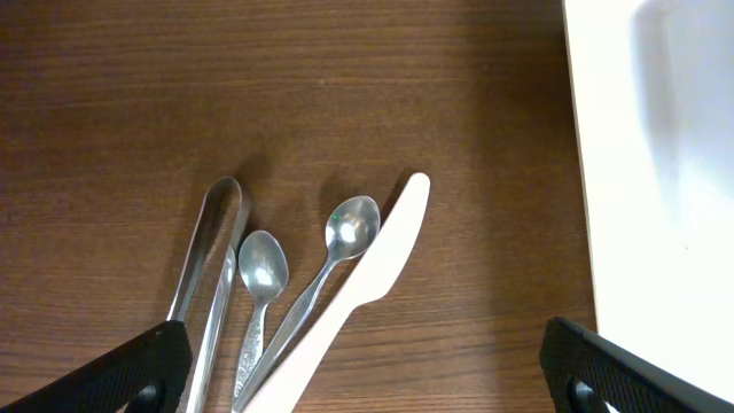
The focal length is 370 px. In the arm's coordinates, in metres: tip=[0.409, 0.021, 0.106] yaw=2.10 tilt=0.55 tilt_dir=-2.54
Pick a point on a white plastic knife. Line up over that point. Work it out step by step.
White plastic knife: at (375, 273)
Spot straight below the gripper: (375, 287)
Error right in the picture ≈ 0.000 m
Error up in the picture ≈ 0.007 m
Picture right, in the arm's axes = (cos(yaw), sin(yaw)) = (cos(2.10), sin(2.10)) = (-0.505, 0.863)
Picture up, in the arm's axes = (-sin(yaw), cos(yaw)) = (-0.863, -0.505)
Move = error right × picture right + error up × picture up = 0.000 × (-0.505, 0.863) + 0.007 × (-0.863, -0.505) = (-0.006, -0.004) m
New position = tip + move = (0.409, 0.021) + (-0.006, -0.004) = (0.403, 0.017) m
Length of the move = √((-0.006)² + (-0.004)²) = 0.007 m
Lined up already (within 0.02 m)? 0.007 < 0.02, so yes
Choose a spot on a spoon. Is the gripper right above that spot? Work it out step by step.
Spoon: at (264, 265)
Spot straight below the gripper: (375, 287)
Error right in the picture ≈ -0.059 m
Error up in the picture ≈ 0.012 m
Picture right, in the arm's axes = (cos(yaw), sin(yaw)) = (cos(2.10), sin(2.10)) = (-0.505, 0.863)
Picture up, in the arm's axes = (-sin(yaw), cos(yaw)) = (-0.863, -0.505)
Move = error right × picture right + error up × picture up = -0.059 × (-0.505, 0.863) + 0.012 × (-0.863, -0.505) = (0.019, -0.057) m
New position = tip + move = (0.409, 0.021) + (0.019, -0.057) = (0.428, -0.036) m
Length of the move = √(0.019² + (-0.057)²) = 0.060 m
Lined up (within 0.02 m)? 0.060 ≥ 0.02, so no
